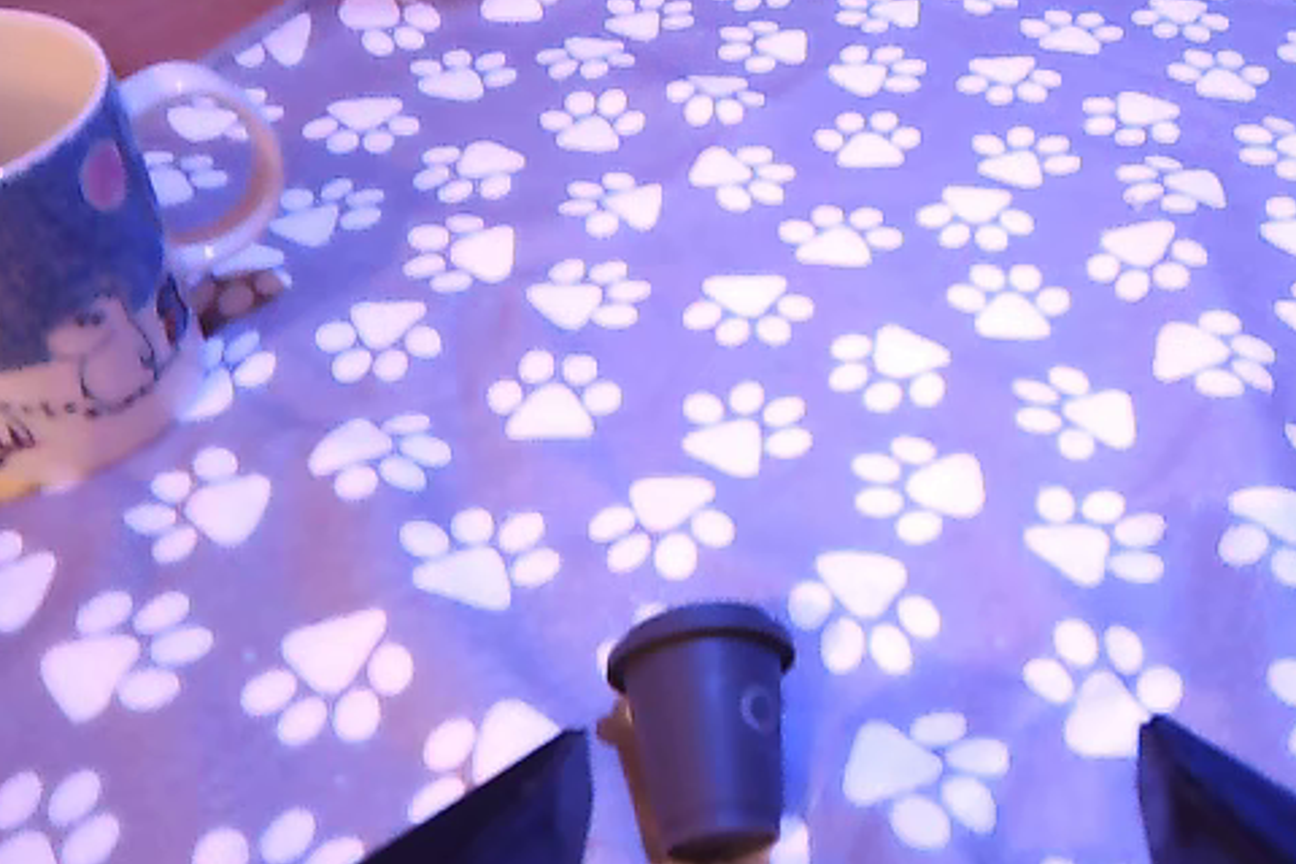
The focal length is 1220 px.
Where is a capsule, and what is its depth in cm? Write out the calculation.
Pixel: (700, 727)
Edges: (700, 603), (700, 862)
Apparent size = 862 − 603 = 259 px
Real size ≈ 4.6 cm
Distance = focal length × real size / apparent size = 1220 × 4.6 / 259 = 21.7 cm
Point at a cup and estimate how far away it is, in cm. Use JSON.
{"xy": [52, 249], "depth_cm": 25.3}
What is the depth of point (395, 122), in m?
0.390
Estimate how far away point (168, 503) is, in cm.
28.3
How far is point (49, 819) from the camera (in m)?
0.230
